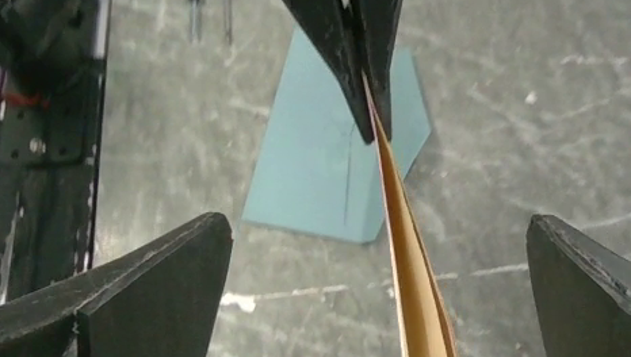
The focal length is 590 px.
What depth does the camera see pixel (371, 245) at? -> The camera is 55 cm from pixel (371, 245).
Please tell me the depth of pixel (117, 91) as seen from the camera. -> The camera is 61 cm from pixel (117, 91).
Am I right that pixel (592, 2) is closer to the camera than pixel (61, 271), or not? -> no
At what distance from the camera does pixel (106, 137) appear? -> It's roughly 59 cm from the lens.
Estimate how far from the lens pixel (546, 208) is. -> Maybe 56 cm.
Based on this photo, what's the distance between pixel (106, 137) and pixel (546, 208)? -> Approximately 43 cm.
Range to pixel (306, 327)? -> It's 52 cm away.
